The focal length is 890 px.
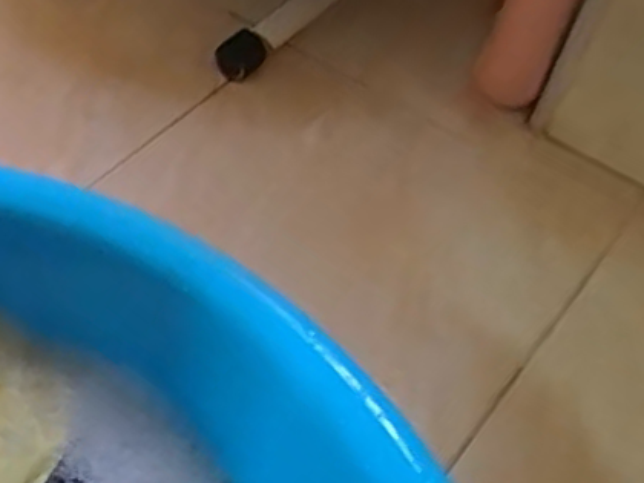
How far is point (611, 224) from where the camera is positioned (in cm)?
65.4

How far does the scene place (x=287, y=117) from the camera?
68.2 cm

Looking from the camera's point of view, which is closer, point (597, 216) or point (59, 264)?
point (59, 264)

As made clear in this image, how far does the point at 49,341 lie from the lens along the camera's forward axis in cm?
39.2

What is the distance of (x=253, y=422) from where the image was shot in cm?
36.8

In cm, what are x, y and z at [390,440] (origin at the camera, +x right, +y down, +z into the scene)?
(2.4, 7.2, 33.0)

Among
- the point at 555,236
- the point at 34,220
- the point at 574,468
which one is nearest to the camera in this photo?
the point at 34,220

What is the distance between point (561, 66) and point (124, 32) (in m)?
0.34

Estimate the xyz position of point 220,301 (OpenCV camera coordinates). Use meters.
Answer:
(-0.042, 0.024, 0.361)

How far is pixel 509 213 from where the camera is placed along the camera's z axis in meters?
0.64

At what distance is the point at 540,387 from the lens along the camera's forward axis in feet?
1.85

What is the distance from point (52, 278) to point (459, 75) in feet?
1.47

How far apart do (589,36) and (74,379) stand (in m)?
0.45

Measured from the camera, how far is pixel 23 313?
389 millimetres

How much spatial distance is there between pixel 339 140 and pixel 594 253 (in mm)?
193

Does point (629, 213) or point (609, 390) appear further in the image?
point (629, 213)

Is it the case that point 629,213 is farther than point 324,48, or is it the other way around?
point 324,48

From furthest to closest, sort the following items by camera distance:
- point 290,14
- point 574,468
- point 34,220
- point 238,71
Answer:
point 290,14 → point 238,71 → point 574,468 → point 34,220

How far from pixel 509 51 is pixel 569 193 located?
123 mm

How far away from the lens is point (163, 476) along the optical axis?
14.90 inches

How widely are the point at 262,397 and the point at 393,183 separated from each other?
31.8 cm

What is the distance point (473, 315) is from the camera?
58.2 centimetres

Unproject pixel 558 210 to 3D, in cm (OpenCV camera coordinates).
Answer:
(16.3, -2.2, 65.6)
